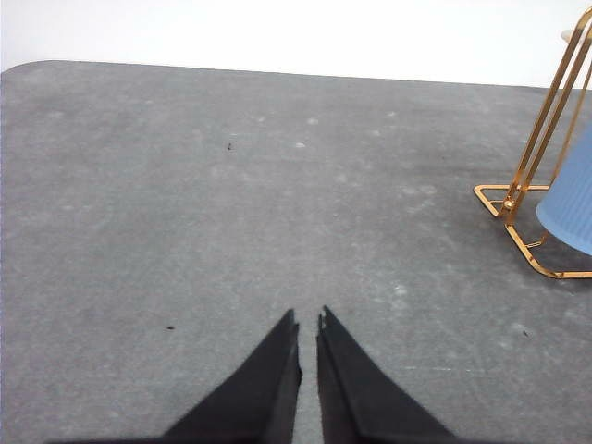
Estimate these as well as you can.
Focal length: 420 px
Query: How far apart are point (456, 213) and point (165, 40) in real space, point to point? [centimetres] Roughly is fine.
Result: 53 cm.
Query: Between point (165, 40) and point (456, 213), which is further from where the shot was taken?
Result: Point (165, 40).
Query: the camera and point (566, 350) less than 60 cm apart? True or false?
Result: True.
